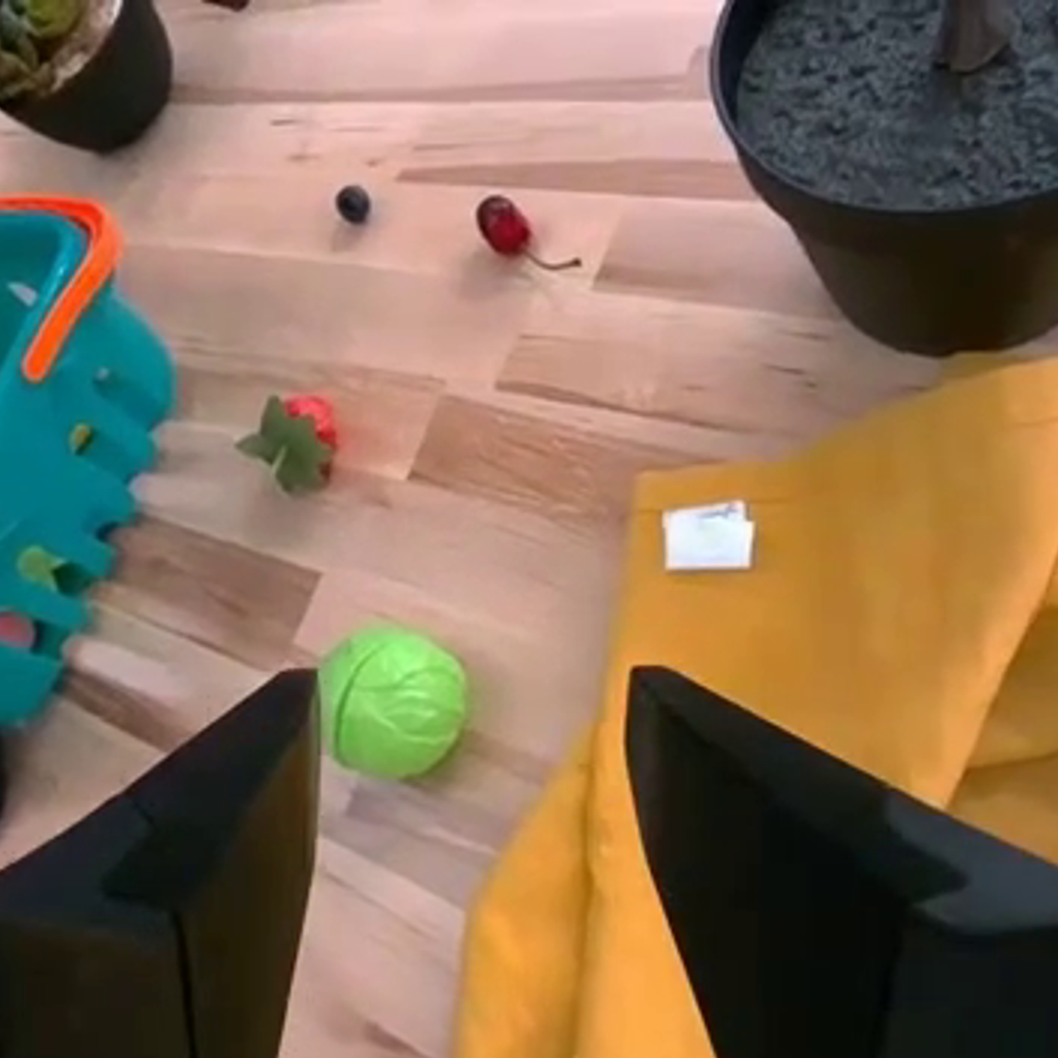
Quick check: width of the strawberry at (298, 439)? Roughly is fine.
Approximately 3 centimeters.

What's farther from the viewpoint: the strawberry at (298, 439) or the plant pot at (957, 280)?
The strawberry.

